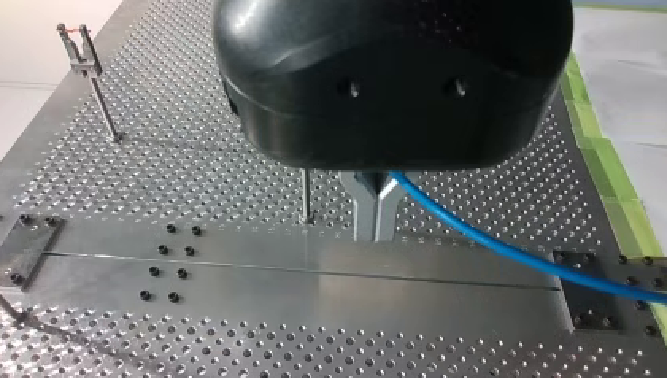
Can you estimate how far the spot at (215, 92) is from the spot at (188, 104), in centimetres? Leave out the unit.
4.6
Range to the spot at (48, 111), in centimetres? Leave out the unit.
71.9
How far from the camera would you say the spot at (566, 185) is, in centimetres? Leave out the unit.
64.2
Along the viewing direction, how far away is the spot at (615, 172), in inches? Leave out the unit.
26.0
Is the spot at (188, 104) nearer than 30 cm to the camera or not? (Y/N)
N.
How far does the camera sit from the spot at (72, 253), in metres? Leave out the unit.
0.547
